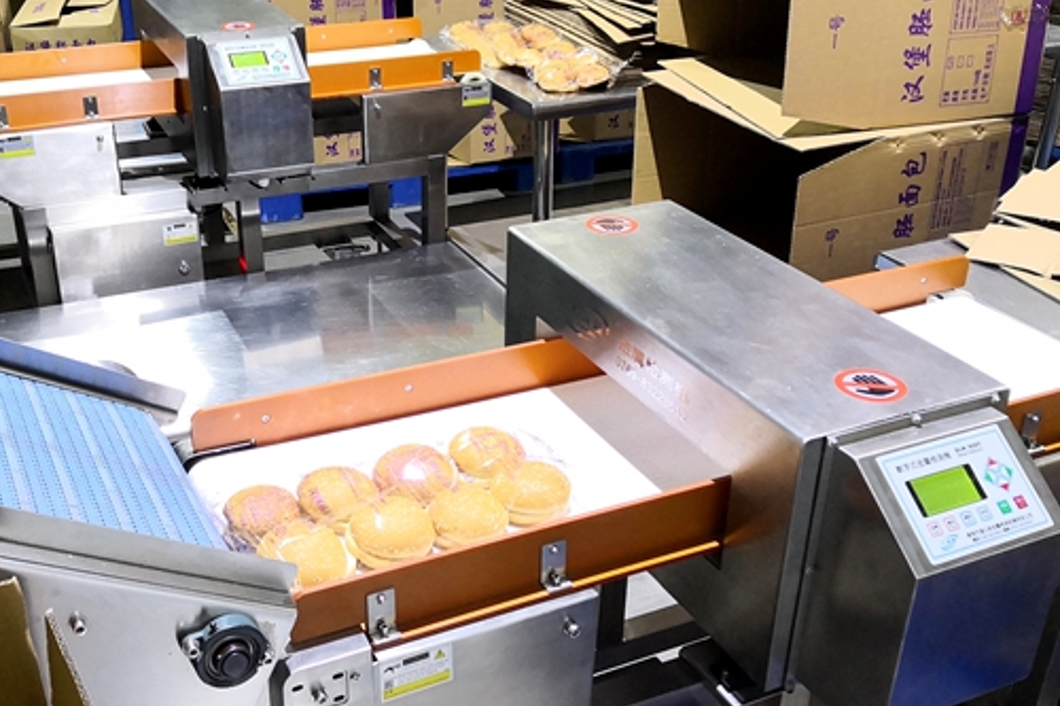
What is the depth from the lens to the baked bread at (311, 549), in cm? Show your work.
Opposite edges: (277, 526), (341, 580)
Real size across the view ≈ 9.5 cm
Size in pixels = √((341 - 277)² + (580 - 526)²) = 84 px
Focal length ≈ 1160 px
Depth = focal length · real size / size in pixels = 1160 · 9.5 / 84 = 131.2 cm
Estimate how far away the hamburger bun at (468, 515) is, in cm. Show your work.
Opposite edges: (434, 530), (505, 508)
Real size across the view ≈ 8.7 cm
Size in pixels = √((505 - 434)² + (530 - 508)²) = 74 px
Depth = focal length · real size / size in pixels = 1160 · 8.7 / 74 = 136.4 cm
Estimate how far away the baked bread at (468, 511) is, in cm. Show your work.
Opposite edges: (434, 530), (505, 508)
Real size across the view ≈ 8.7 cm
Size in pixels = √((505 - 434)² + (530 - 508)²) = 74 px
Depth = focal length · real size / size in pixels = 1160 · 8.7 / 74 = 136.4 cm
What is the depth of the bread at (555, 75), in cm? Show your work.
Opposite edges: (531, 75), (577, 75)
Real size across the view ≈ 12.3 cm
Size in pixels = 577 - 531 = 46 px
Depth = focal length · real size / size in pixels = 1160 · 12.3 / 46 = 310.2 cm
